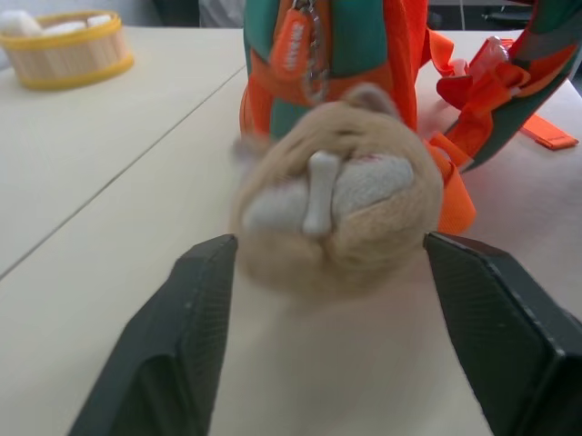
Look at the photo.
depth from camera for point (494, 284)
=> About 6.8 centimetres
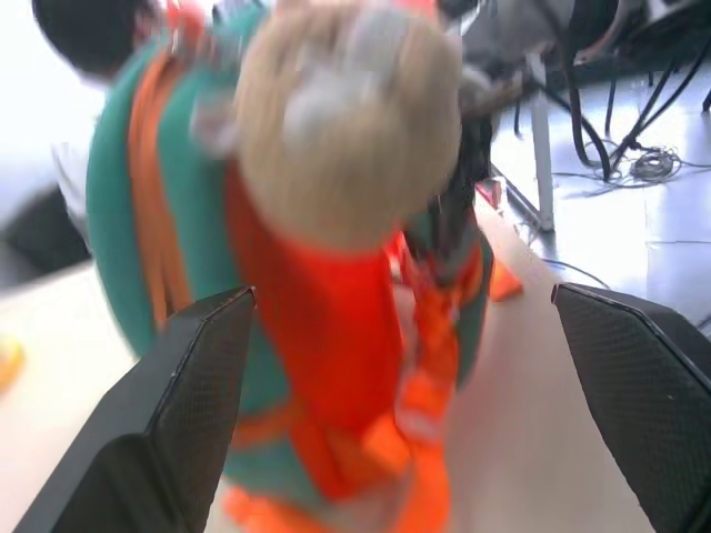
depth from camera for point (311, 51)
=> About 11.0 centimetres
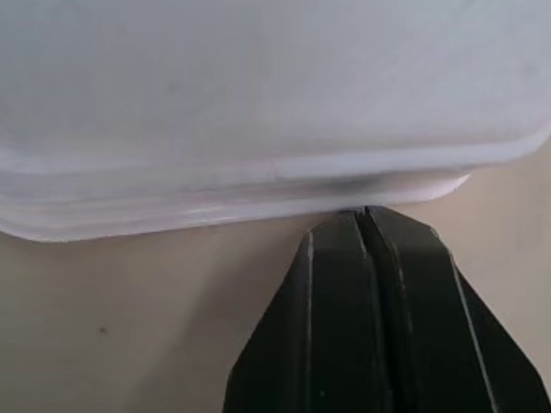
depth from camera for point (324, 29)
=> About 8.3 centimetres
